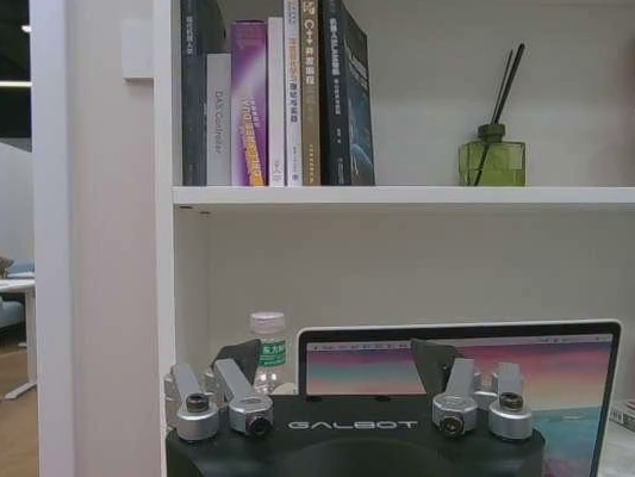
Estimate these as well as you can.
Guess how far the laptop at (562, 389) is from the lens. Approx. 16.7 inches
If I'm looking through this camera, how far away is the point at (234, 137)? Approx. 21.3 inches
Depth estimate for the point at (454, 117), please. Approx. 28.8 inches
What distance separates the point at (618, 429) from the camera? Approx. 26.2 inches
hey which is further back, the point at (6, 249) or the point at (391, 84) The point at (6, 249)
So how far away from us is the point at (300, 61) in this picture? Approx. 20.7 inches
